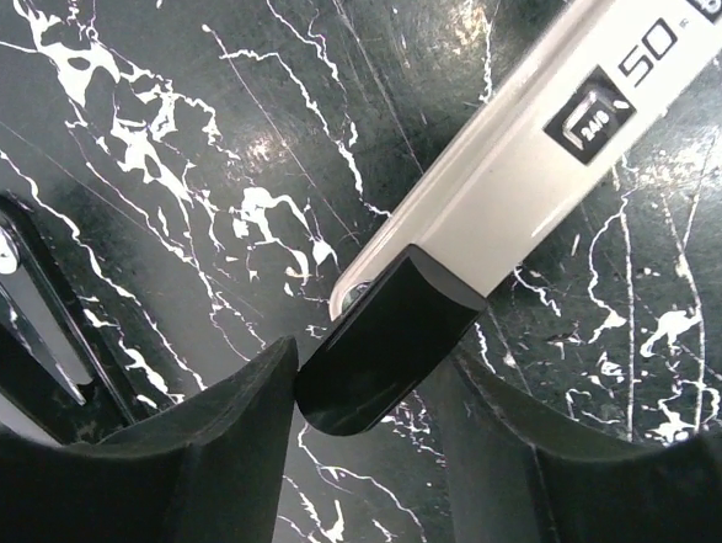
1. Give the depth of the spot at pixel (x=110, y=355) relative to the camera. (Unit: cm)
25.0 cm.
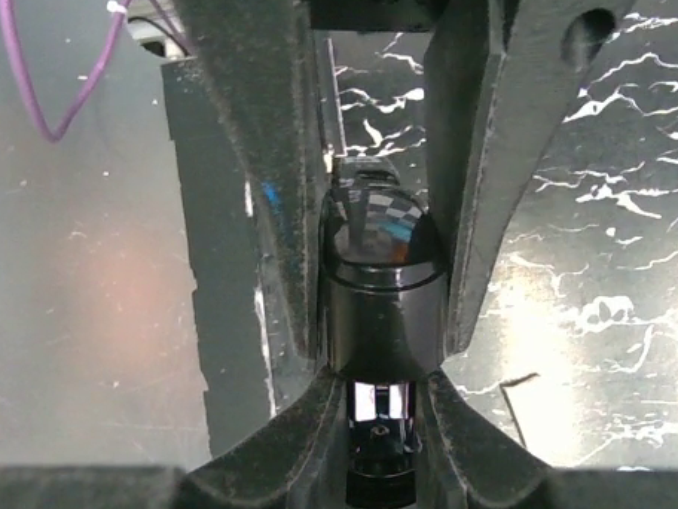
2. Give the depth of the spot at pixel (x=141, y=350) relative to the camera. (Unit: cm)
48.2 cm.
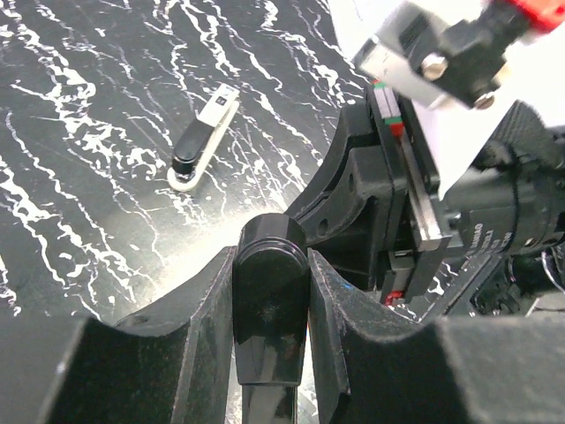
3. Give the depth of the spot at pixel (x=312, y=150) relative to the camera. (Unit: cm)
48.8 cm.
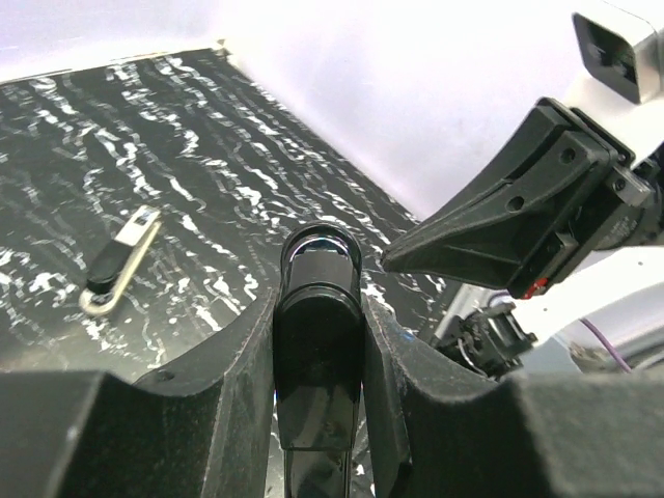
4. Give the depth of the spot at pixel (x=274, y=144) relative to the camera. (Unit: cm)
77.4 cm.
